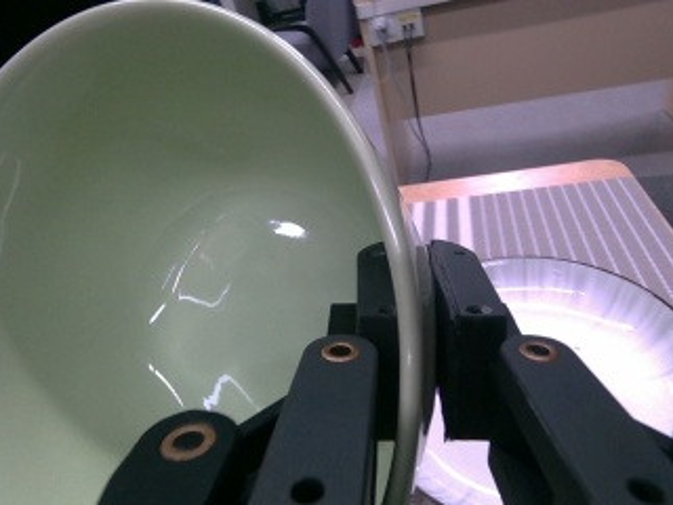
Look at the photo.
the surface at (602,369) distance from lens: 24.8 cm.
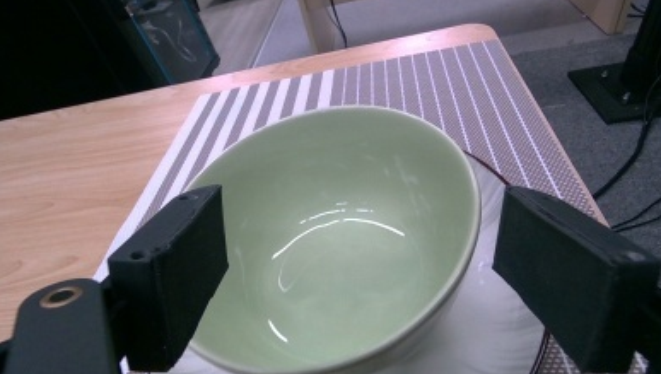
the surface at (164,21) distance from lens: 160.9 cm.
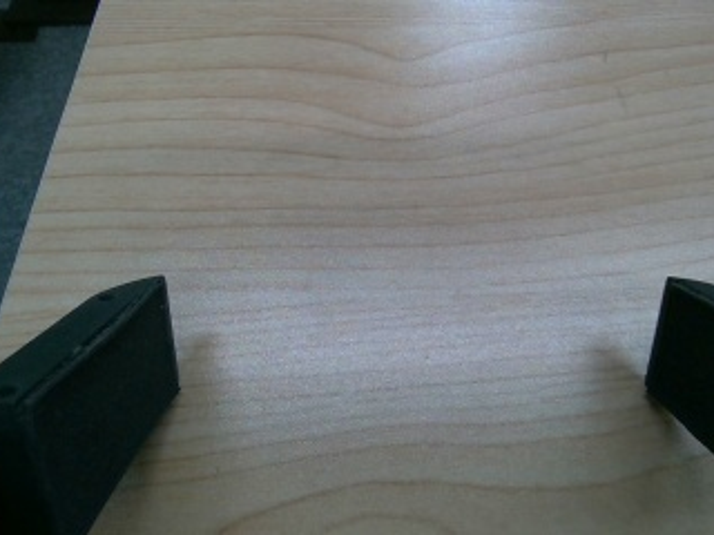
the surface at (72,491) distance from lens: 5.9 cm.
